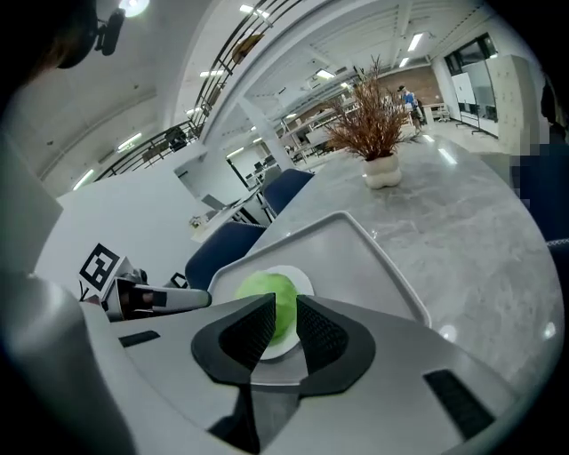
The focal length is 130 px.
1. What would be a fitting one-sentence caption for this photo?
A gripper reaches over a tray on a marble-look table in a bright, open indoor space.
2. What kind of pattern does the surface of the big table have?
Grey marble-like veining
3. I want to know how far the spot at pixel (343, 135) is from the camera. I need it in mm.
~237mm
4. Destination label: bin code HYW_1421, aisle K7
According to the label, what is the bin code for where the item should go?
HYW_1421
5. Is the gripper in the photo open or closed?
The gripper is open, with a gap between its two black fingers.
